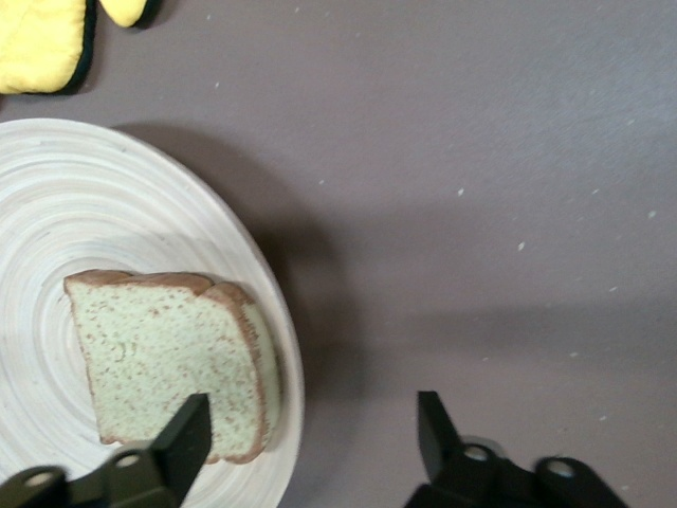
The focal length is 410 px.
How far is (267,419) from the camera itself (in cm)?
21.7

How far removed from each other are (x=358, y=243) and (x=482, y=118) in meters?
0.09

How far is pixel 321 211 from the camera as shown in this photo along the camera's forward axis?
9.23 inches

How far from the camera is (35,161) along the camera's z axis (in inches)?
9.35

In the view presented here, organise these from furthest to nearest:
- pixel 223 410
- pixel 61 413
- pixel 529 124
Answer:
1. pixel 61 413
2. pixel 223 410
3. pixel 529 124

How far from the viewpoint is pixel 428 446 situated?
131 millimetres

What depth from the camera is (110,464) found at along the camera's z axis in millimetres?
107

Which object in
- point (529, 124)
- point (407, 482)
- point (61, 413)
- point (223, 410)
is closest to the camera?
point (529, 124)

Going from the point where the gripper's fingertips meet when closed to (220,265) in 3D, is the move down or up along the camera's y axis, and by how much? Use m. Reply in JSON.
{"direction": "up", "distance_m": 0.055}

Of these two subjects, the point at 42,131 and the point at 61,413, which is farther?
the point at 61,413

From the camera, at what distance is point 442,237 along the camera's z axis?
0.716 feet

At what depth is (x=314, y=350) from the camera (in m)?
0.25

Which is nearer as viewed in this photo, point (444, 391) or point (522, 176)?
point (522, 176)

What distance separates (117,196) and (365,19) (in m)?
0.17

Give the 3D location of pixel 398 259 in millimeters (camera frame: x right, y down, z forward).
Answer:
(32, 2, 227)

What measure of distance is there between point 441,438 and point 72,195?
0.810 feet

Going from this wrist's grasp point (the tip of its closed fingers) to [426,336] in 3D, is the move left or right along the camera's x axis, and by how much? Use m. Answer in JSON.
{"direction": "right", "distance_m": 0.059}

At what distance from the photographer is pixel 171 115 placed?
0.824 ft

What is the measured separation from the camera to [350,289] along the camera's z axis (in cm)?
23.7

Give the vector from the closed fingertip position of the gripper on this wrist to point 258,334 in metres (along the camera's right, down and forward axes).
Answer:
(-0.031, -0.019, 0.045)

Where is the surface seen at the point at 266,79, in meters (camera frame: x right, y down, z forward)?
(-0.042, -0.099, 0.231)

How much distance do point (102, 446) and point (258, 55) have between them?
283 millimetres

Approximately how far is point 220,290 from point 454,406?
145mm

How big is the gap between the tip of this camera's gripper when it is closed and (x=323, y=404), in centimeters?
9.6

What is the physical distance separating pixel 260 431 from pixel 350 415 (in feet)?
0.19

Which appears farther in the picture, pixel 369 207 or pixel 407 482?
pixel 407 482

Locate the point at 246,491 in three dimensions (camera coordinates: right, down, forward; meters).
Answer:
(-0.056, 0.139, 0.240)
